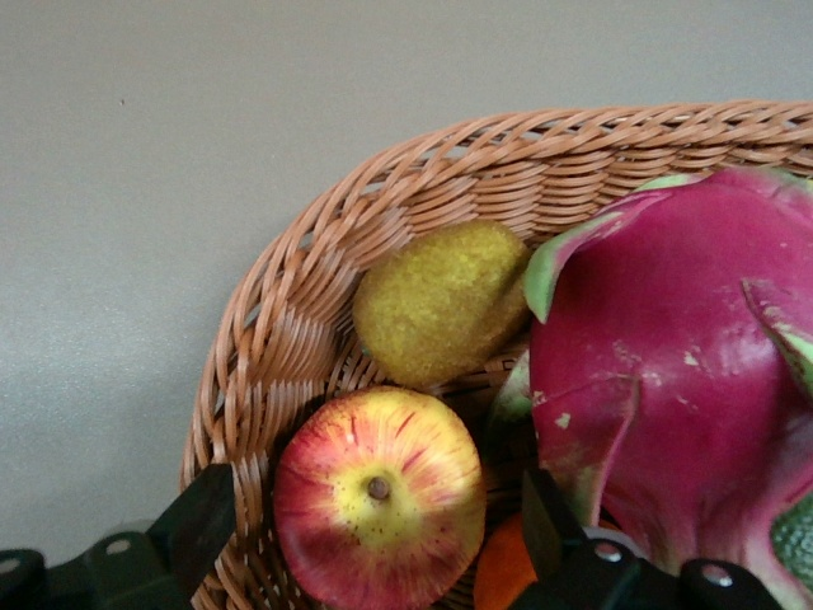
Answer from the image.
Input: In the gripper's camera frame: up or down to point at the yellow-green fruit?
[a] up
[b] down
Output: [a]
Input: Is the yellow-green fruit located on the left relative to the gripper in this image?
[a] Yes
[b] No
Output: [b]
Input: In this picture, how far from the camera is the yellow-green fruit?
[a] 6 inches
[b] 13 inches
Output: [a]
